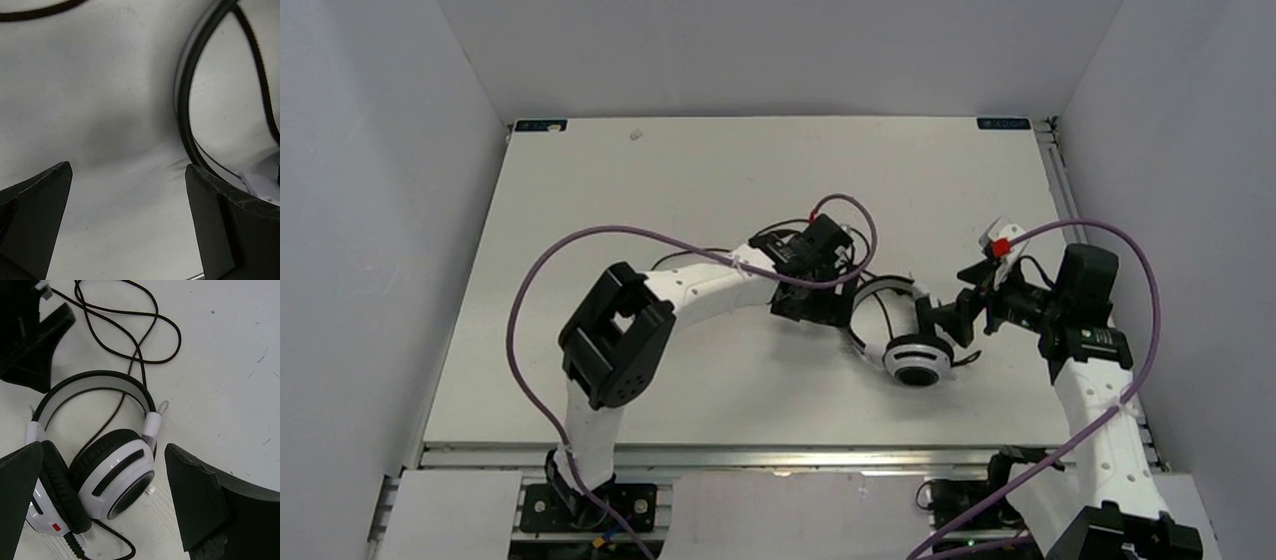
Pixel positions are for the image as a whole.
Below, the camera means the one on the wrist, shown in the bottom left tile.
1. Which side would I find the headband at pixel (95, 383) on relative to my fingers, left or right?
Left, that's it.
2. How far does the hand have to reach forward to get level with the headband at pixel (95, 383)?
Close to 16.3 centimetres.
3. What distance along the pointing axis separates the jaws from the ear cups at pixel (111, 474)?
About 1.1 centimetres, forward only.
